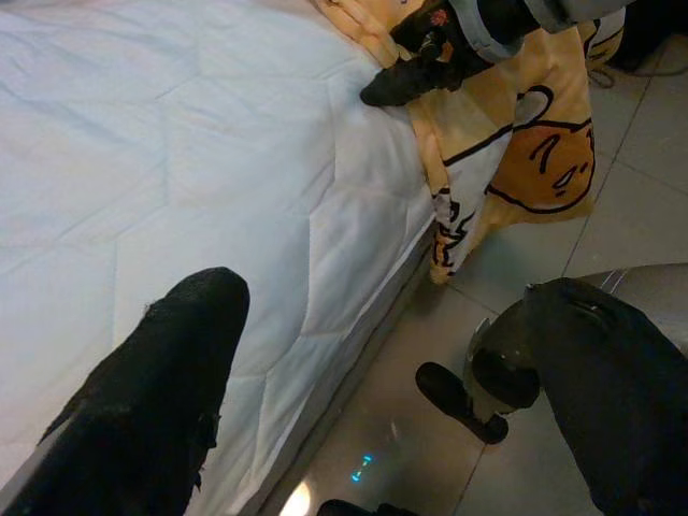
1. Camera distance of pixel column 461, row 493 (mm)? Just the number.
771
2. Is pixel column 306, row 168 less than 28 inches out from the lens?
yes
